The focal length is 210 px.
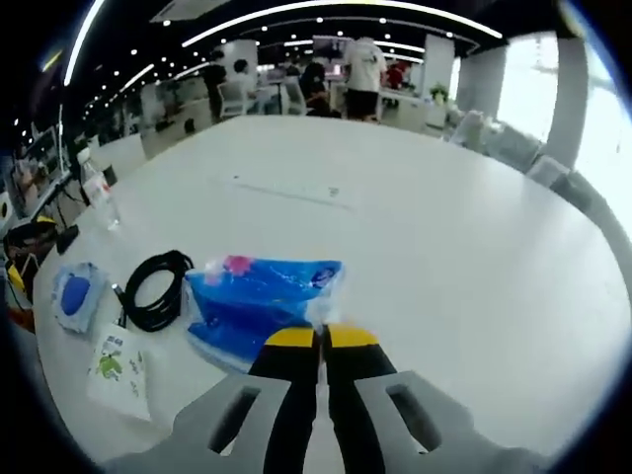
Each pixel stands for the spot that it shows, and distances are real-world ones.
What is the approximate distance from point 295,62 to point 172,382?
12.133 feet

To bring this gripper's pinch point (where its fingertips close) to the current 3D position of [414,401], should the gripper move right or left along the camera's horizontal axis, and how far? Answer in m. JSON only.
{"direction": "right", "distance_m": 0.019}

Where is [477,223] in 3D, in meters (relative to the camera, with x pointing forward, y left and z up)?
(0.284, -0.267, 0.016)

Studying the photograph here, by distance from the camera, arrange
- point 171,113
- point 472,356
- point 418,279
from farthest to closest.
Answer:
point 171,113 → point 418,279 → point 472,356

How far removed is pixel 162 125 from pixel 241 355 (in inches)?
223.02

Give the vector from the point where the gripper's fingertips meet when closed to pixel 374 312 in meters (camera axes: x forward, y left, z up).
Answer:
(0.054, -0.040, -0.019)

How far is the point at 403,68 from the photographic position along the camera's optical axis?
3296mm

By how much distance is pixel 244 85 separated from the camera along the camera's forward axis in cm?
209.9

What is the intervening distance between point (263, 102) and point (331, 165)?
9.639 ft

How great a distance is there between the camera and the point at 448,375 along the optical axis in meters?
0.13

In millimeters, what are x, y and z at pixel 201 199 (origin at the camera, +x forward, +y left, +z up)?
(323, 207, 58)

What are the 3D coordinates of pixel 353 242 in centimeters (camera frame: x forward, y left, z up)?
(25.0, -3.9, -1.1)

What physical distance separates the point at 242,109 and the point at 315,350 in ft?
9.63

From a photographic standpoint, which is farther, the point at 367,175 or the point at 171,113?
the point at 171,113

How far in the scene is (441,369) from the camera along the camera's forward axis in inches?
5.21

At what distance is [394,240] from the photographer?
25.3 cm

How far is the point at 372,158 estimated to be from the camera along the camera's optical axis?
17.75 inches

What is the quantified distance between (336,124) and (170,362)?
79.0cm

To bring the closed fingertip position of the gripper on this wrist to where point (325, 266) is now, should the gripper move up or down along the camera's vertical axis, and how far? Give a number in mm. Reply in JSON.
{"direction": "up", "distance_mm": 33}

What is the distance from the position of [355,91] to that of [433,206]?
231.2 cm

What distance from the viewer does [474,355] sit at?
136 mm

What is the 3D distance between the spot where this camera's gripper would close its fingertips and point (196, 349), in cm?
13.5

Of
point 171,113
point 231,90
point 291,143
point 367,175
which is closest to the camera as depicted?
point 367,175

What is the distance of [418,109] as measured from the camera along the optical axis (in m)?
2.13

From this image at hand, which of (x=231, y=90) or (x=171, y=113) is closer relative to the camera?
(x=231, y=90)

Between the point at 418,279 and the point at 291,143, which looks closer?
the point at 418,279

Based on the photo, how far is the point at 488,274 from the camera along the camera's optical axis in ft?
0.68
